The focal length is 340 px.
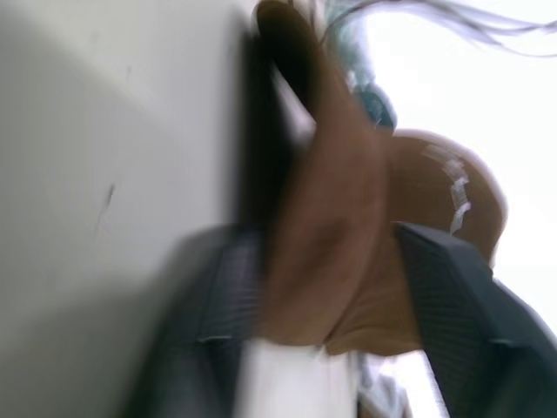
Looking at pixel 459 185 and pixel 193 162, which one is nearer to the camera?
pixel 193 162

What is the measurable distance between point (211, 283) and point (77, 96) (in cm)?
4.3

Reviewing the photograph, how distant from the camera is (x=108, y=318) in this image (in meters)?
0.061

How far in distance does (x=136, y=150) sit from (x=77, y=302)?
0.033m

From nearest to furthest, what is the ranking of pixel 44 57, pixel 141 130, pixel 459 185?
pixel 44 57, pixel 141 130, pixel 459 185

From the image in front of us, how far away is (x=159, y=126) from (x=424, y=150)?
15.5 cm

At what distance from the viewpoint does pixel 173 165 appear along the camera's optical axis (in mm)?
83

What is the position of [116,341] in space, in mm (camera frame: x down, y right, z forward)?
(24, -28, 61)

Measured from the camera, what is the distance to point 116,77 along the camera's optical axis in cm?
6.9

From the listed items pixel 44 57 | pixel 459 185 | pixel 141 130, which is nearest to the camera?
pixel 44 57

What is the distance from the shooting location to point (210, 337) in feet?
0.200

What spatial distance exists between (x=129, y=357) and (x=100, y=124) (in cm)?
4.3

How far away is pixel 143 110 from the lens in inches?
3.00

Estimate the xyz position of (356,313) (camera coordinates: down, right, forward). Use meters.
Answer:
(0.054, 0.043, 0.178)

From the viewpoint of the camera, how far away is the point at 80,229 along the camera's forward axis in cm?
5.8

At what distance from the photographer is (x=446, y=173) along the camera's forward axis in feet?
0.618

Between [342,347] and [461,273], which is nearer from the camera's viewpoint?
[461,273]

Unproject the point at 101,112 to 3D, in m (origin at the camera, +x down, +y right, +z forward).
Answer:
(-0.018, -0.033, 0.064)

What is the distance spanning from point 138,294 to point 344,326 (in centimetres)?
13.8

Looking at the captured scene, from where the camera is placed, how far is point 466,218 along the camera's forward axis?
190 millimetres

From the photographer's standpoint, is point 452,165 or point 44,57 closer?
point 44,57

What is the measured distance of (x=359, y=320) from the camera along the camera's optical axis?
18.2 centimetres
